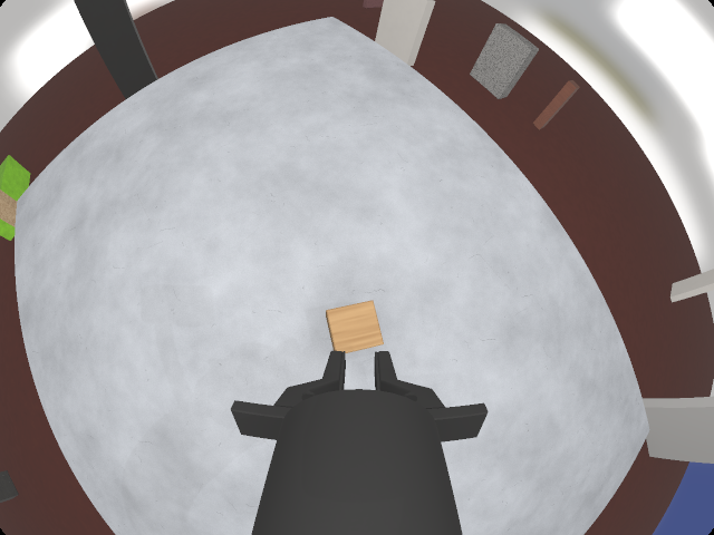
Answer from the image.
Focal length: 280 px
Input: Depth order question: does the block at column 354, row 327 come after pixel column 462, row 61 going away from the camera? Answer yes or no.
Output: No.
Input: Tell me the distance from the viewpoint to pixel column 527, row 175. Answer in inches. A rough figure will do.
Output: 53 in.
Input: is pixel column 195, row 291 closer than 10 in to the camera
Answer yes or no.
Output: Yes.
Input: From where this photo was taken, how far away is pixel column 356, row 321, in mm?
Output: 169 mm.
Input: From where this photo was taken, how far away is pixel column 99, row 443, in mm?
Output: 135 mm.
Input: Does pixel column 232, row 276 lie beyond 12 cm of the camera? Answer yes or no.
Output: Yes.
